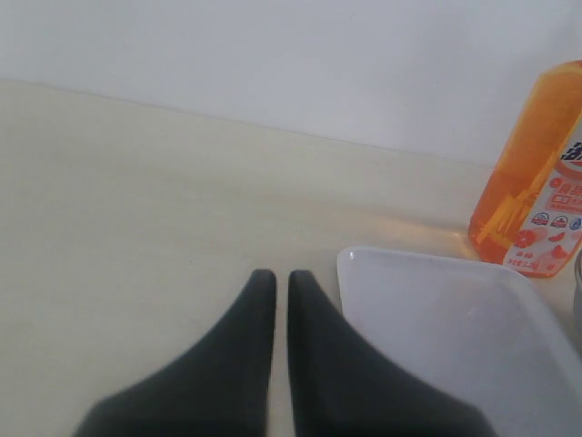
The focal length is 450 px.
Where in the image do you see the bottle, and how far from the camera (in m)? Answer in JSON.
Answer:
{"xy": [536, 182], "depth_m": 0.397}

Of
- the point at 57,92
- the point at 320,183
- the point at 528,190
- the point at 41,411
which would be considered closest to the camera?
the point at 41,411

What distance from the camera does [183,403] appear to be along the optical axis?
56 millimetres

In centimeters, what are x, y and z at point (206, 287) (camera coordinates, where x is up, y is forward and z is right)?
(-7.4, 37.3, -6.9)

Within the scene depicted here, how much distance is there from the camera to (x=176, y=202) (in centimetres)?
47.3

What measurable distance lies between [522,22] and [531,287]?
0.352 m

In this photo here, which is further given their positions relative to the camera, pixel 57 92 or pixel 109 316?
pixel 57 92

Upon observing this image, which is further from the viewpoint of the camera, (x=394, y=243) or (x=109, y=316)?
(x=394, y=243)

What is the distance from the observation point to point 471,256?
47.0cm

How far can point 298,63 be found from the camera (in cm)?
62.9

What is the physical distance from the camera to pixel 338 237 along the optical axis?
0.462m

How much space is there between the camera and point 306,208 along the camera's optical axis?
1.640 feet

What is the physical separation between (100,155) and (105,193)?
0.285 feet

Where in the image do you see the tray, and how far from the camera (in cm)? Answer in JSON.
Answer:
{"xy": [436, 318], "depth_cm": 38.2}

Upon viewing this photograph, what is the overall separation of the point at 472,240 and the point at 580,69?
0.193 metres

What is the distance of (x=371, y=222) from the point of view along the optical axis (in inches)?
19.51

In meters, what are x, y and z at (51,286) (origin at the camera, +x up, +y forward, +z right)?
(-0.068, 0.351, -0.185)

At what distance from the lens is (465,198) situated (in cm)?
57.8
